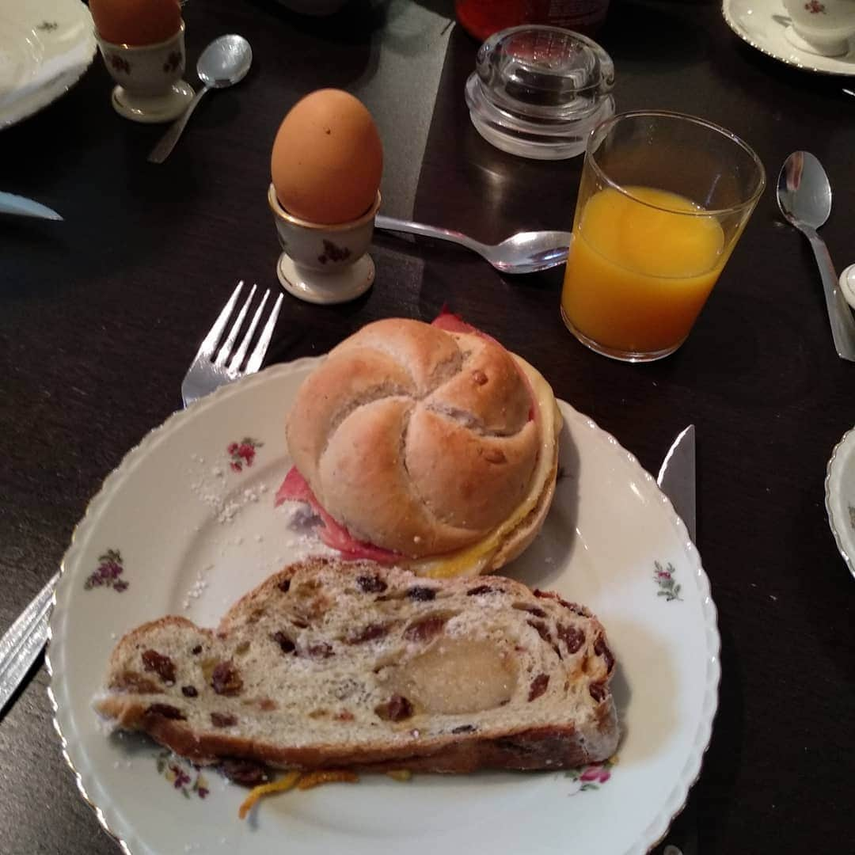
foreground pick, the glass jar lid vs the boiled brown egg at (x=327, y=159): The boiled brown egg.
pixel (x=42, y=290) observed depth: 0.449 m.
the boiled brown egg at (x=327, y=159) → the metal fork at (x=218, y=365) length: 0.083 m.
